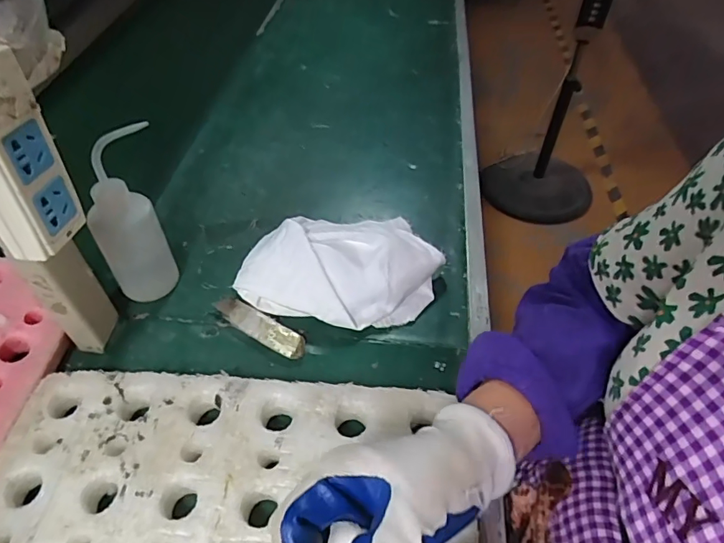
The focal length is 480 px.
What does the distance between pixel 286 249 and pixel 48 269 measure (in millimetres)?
212

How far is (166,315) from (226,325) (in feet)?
0.229

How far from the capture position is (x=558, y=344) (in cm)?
34.0

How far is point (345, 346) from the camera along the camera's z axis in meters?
0.477

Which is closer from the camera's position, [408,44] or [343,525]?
[343,525]

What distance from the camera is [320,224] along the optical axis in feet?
1.796

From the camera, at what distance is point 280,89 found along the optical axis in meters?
0.833

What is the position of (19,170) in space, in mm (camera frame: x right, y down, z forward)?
(-220, -65, 299)

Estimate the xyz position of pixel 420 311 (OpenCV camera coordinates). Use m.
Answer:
(0.061, 0.041, 0.505)

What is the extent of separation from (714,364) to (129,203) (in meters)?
0.453

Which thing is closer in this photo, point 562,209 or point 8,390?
point 8,390

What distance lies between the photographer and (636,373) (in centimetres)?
27.6

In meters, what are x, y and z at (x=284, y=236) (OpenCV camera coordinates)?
(-0.082, -0.037, 0.502)

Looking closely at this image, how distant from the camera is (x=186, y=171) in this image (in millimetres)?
672

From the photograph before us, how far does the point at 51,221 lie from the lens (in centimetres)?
33.1

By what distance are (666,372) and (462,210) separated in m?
0.388

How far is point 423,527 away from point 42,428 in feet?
1.085

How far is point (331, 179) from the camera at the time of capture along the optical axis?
25.73 inches

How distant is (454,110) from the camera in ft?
2.589

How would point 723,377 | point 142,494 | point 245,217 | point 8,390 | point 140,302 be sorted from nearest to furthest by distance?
point 723,377 → point 142,494 → point 8,390 → point 140,302 → point 245,217

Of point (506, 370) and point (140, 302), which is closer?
point (506, 370)

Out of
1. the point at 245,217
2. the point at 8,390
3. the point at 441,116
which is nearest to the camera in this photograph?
the point at 8,390

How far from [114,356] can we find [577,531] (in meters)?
0.422
